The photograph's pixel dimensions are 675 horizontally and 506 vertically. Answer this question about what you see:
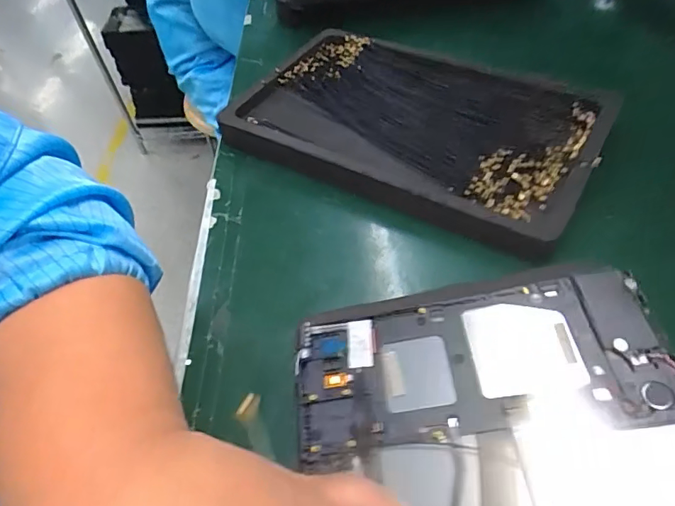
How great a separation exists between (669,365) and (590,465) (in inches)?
1.94

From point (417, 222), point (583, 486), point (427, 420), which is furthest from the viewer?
point (417, 222)

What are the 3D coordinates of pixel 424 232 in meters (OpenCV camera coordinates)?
(0.053, -0.012, 0.301)

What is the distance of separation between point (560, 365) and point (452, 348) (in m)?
0.043

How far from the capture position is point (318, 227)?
313 mm

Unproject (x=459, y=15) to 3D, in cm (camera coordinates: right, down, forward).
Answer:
(12.9, -25.0, 51.5)

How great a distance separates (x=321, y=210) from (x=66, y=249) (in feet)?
0.542

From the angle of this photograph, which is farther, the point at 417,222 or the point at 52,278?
the point at 417,222

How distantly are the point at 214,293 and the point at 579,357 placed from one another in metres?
0.192

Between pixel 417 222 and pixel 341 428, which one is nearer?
pixel 341 428

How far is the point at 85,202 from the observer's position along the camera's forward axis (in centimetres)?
20.7

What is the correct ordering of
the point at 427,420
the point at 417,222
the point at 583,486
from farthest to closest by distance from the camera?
the point at 417,222
the point at 427,420
the point at 583,486

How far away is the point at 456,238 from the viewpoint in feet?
0.964

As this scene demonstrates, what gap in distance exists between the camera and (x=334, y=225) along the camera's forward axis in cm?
31.3

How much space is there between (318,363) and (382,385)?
3.1cm

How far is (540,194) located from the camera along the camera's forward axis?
303mm

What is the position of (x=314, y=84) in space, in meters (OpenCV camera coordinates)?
(-0.018, -0.134, 0.389)

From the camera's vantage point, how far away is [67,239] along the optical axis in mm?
191

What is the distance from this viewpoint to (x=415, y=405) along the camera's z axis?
0.201 m

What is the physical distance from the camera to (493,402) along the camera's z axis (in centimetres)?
19.6

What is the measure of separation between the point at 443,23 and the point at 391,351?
16.73 inches

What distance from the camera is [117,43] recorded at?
136.8 cm

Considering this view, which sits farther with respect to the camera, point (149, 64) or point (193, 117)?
point (149, 64)
